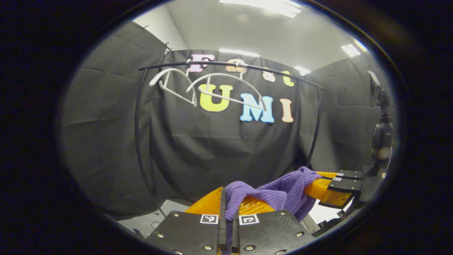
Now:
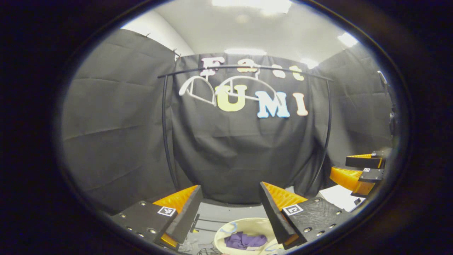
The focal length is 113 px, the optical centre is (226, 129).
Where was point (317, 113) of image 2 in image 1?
[304, 121]
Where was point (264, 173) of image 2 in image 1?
[243, 179]
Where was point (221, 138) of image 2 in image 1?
[200, 139]
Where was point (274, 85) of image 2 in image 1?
[261, 88]
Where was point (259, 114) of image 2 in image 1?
[242, 117]
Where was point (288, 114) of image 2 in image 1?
[272, 120]
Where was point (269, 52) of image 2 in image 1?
[262, 54]
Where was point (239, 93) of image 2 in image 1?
[224, 93]
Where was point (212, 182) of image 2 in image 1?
[188, 184]
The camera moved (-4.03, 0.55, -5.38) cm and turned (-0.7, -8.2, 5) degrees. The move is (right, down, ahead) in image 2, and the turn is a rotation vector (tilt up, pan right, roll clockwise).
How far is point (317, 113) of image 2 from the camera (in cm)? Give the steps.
Match in image 1: (304, 121)
Lens distortion: too large to triangulate
Depth by eye: about 88.9 cm
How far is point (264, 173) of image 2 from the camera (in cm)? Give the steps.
Match in image 1: (243, 179)
Lens distortion: too large to triangulate
Depth by eye: about 100.5 cm
